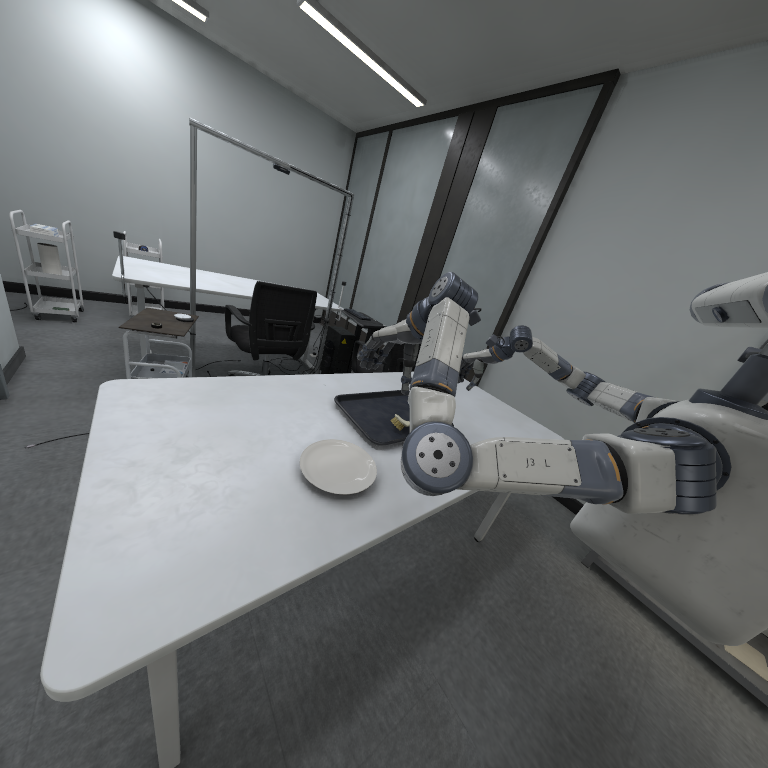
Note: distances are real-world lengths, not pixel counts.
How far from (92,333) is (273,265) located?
2.21 metres

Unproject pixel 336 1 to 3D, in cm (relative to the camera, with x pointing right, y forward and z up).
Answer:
(-31.7, 186.2, 255.4)

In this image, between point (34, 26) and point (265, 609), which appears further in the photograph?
point (34, 26)

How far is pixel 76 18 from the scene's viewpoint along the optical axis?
2.27m

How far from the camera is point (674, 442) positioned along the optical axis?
30.2cm

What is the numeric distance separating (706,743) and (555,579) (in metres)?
0.61

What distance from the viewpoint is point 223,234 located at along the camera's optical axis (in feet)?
11.46

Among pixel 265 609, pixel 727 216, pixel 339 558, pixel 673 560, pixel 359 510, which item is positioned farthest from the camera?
pixel 727 216

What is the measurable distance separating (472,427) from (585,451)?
865 millimetres

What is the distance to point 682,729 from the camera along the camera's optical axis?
1060 mm

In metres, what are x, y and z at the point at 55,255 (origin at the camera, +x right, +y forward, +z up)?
(-2.793, 2.370, 1.093)

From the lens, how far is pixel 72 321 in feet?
8.34

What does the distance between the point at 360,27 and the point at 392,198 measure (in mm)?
1397

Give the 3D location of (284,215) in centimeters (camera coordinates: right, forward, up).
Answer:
(-134.9, 378.1, 228.5)

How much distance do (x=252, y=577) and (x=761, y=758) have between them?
2051 mm

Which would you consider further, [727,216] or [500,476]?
[727,216]

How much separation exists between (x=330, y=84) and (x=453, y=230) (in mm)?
2003

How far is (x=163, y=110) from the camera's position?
2.76 meters

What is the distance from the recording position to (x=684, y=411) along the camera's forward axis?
1.230ft

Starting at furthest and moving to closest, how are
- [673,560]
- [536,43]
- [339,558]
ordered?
[536,43] → [339,558] → [673,560]

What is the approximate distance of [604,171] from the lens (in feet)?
6.04

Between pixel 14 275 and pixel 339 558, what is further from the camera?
pixel 14 275

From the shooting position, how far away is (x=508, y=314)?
2336mm
